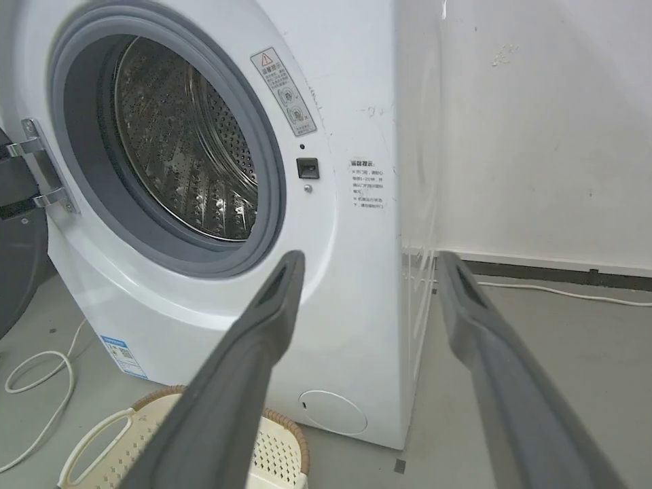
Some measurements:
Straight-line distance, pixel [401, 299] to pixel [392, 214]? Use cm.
Just about 10.7 centimetres.
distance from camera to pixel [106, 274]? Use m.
Pixel [106, 274] sits about 0.569 metres away.
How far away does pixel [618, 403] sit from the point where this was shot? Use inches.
About 21.1 inches from the camera.
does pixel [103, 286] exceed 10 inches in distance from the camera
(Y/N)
Y
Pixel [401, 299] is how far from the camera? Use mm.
Depth: 363 millimetres.
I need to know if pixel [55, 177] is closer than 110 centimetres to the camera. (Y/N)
Y
